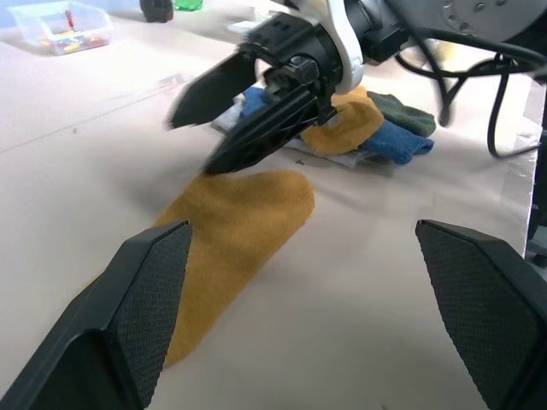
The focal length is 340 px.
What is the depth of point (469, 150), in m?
0.321
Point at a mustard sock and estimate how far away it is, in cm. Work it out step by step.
Position in the image: (360, 120)
Edge pixels: (311, 148), (371, 100)
Size in the image = sqrt((371 - 311)**2 + (148 - 100)**2) = 77 px
True size ~ 6.2 cm
Distance = focal length * true size / size in the image = 340 * 6.2 / 77 = 27.4 cm
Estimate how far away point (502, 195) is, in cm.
27.2
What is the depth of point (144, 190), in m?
0.250
